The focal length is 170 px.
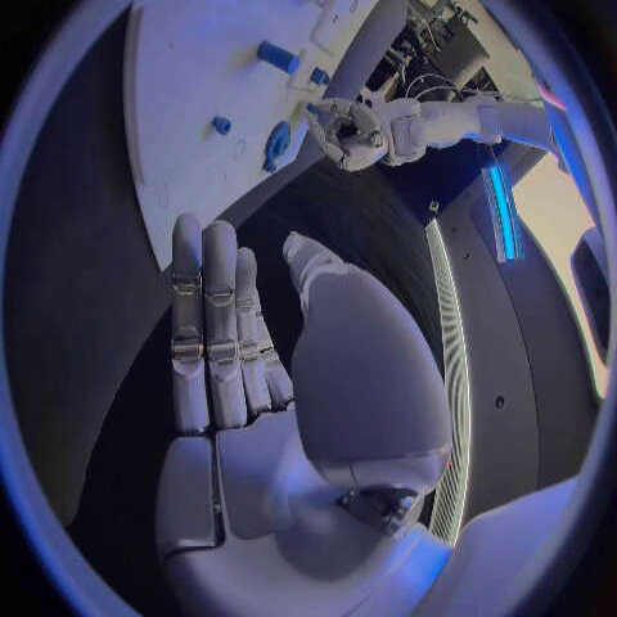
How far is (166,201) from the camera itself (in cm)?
12.9

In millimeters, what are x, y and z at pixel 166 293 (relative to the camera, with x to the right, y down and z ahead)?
(-220, -18, 227)

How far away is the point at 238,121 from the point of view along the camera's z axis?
14.6 cm

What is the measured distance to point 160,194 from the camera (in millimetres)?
116

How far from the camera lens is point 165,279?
0.684 feet

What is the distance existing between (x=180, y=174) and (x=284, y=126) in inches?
7.72

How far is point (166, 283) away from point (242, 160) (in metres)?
0.19

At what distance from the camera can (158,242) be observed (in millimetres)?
149

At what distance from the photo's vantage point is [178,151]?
104mm

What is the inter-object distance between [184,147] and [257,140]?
0.451 ft

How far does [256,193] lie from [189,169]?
25.4cm

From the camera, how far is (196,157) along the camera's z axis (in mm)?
130

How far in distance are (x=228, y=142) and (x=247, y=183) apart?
0.12 meters

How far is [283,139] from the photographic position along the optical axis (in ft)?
0.81

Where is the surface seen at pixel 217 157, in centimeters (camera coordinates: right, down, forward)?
(-10.1, -14.2, 16.0)

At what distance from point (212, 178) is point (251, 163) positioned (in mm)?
89

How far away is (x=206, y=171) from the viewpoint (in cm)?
15.9

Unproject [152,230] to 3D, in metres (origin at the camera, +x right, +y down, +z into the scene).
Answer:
(-0.155, -0.063, 0.130)
